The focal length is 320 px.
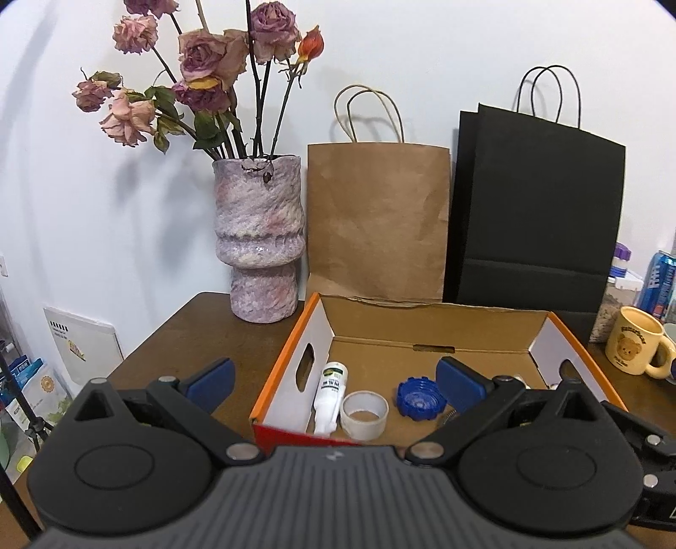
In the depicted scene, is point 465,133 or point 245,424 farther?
point 465,133

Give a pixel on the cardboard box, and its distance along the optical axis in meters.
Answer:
[427, 334], 0.410 meters

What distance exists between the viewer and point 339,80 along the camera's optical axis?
421 mm

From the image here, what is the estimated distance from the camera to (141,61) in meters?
0.431

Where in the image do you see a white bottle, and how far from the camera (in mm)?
[332, 397], 289 mm

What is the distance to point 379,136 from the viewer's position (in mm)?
448

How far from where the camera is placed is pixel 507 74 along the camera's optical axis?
369 millimetres

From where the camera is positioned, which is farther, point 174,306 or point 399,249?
point 174,306

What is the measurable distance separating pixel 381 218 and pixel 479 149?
0.166 metres

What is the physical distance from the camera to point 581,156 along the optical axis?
0.305 metres

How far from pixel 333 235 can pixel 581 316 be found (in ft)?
1.351

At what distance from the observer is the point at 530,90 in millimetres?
371

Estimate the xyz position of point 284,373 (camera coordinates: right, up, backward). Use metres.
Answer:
(-0.045, -0.081, -0.268)

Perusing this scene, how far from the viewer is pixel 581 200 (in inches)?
12.76

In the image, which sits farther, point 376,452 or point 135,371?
point 135,371

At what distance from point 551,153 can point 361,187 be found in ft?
0.894

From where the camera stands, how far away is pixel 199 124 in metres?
0.360

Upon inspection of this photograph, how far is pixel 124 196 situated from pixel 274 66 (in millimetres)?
417

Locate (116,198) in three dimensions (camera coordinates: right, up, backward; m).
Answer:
(-0.486, 0.186, -0.556)
